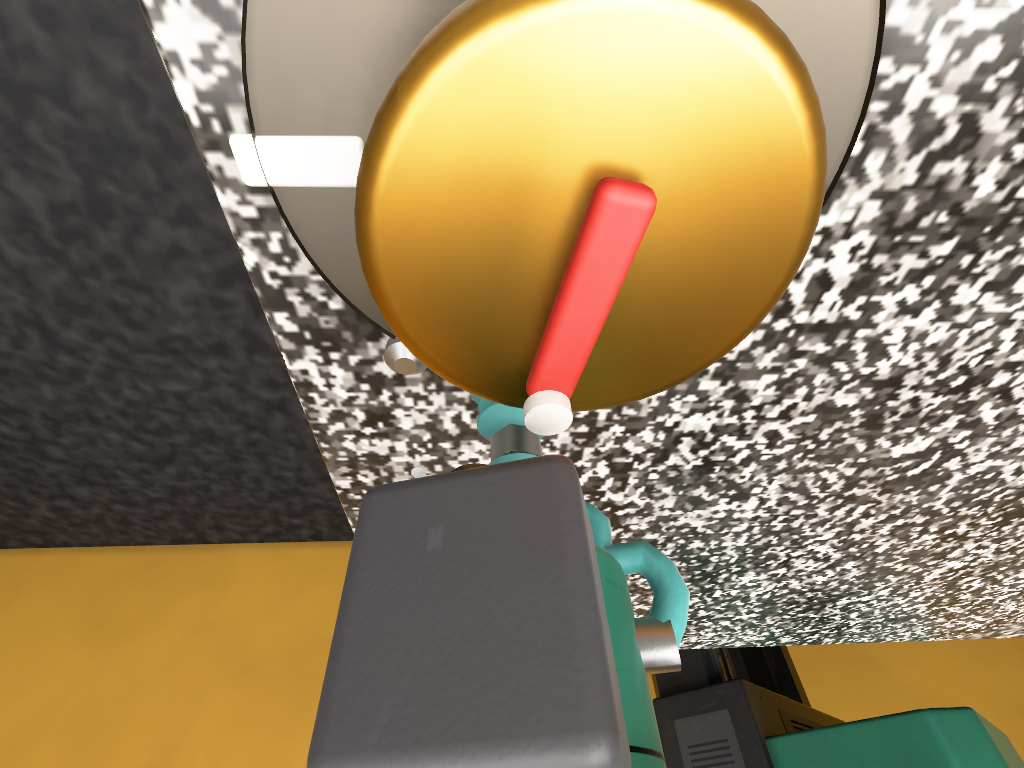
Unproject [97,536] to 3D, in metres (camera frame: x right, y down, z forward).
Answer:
(-1.553, 0.571, 1.807)

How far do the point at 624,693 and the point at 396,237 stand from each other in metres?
0.073

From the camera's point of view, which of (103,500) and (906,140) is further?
(103,500)

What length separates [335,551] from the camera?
1871 mm

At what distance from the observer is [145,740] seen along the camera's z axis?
1.434m

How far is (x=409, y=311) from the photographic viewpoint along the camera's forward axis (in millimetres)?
75

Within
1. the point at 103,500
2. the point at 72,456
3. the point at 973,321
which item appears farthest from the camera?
the point at 103,500

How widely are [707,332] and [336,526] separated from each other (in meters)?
1.956

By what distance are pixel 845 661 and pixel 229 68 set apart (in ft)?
7.187

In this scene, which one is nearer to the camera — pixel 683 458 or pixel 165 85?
pixel 683 458

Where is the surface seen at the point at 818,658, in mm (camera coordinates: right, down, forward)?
(1043, 934, 1642)

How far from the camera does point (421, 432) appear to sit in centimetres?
17.8

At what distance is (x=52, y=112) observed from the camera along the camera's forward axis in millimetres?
835

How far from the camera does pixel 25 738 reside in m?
1.430

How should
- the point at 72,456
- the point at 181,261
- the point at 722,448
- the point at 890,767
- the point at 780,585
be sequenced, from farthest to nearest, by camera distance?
the point at 72,456 > the point at 181,261 > the point at 890,767 > the point at 780,585 > the point at 722,448

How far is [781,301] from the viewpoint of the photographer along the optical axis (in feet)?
0.469

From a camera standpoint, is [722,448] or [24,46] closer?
[722,448]

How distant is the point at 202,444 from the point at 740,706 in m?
1.509

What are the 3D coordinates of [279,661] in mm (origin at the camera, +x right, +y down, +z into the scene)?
(-768, 916, 1593)

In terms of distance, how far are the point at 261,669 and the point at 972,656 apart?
2403 mm

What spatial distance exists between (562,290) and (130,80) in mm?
1098

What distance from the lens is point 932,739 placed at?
549 millimetres

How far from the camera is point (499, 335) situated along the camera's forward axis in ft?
0.260
